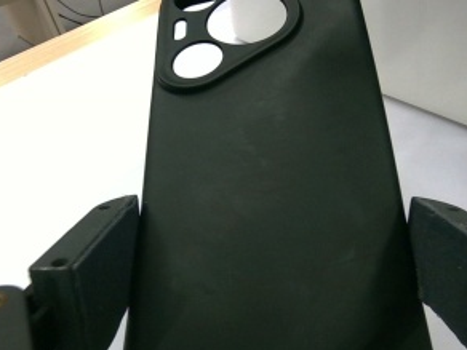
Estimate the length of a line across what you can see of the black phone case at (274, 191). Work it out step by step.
Real span ≈ 6.6 cm
Edge pixels: (144, 191), (399, 191)
Apparent span = 399 − 144 = 255 px
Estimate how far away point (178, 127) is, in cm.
9.8
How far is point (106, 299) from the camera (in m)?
0.073
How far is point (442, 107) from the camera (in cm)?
26.6
